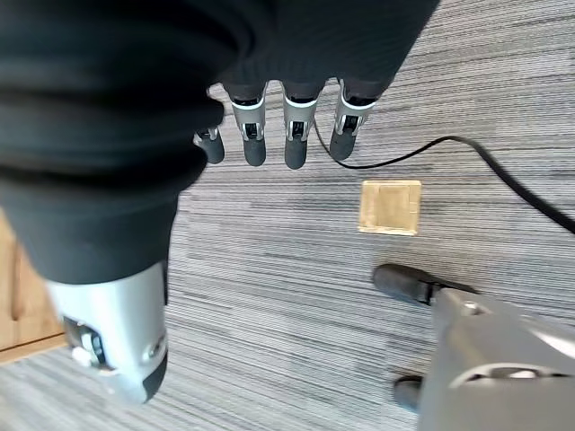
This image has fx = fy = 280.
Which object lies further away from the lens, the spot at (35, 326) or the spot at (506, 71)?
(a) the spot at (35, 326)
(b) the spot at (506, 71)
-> a
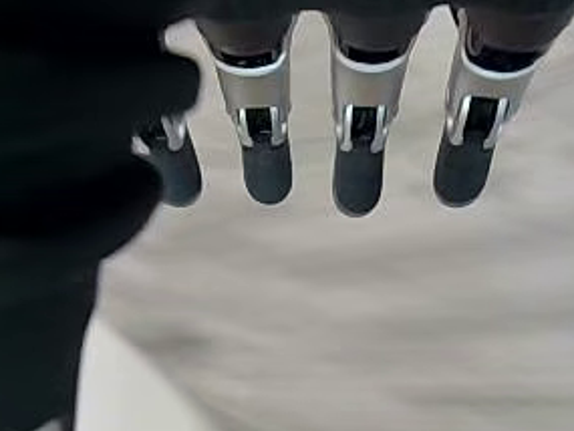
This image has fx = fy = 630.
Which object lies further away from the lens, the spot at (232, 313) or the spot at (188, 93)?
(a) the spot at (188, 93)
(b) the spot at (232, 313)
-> b
